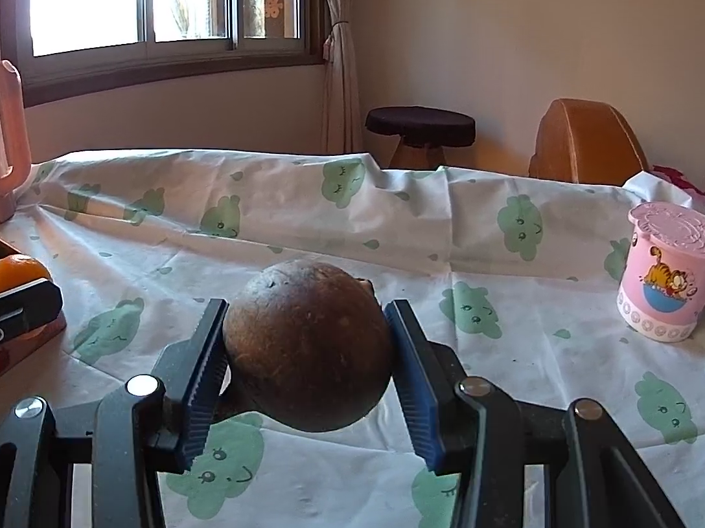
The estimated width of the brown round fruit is 4.4cm.
